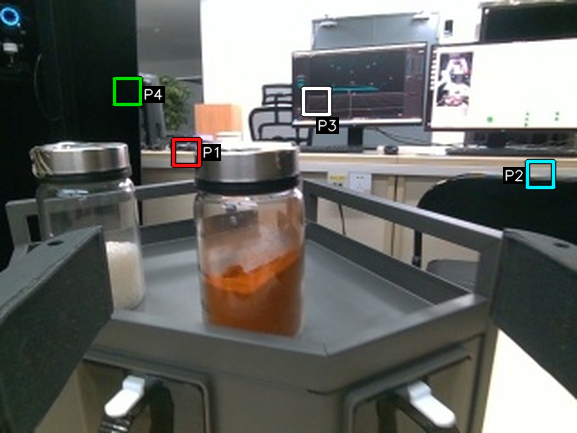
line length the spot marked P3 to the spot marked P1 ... 0.69 meters
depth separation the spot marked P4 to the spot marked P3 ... 0.44 meters
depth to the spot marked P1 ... 1.70 meters
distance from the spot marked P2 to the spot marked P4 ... 1.56 meters
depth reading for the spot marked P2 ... 1.44 meters
